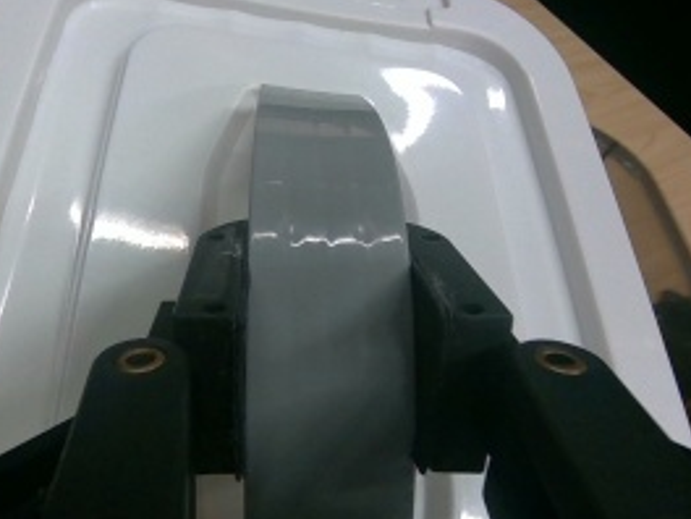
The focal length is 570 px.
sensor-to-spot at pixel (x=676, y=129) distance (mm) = 569
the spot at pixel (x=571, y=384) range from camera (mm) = 71
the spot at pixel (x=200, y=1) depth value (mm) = 162
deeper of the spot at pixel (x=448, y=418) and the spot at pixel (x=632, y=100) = spot at pixel (x=632, y=100)
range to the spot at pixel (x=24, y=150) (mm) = 115
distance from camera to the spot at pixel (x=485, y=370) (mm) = 79
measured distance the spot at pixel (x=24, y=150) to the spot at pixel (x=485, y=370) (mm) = 102
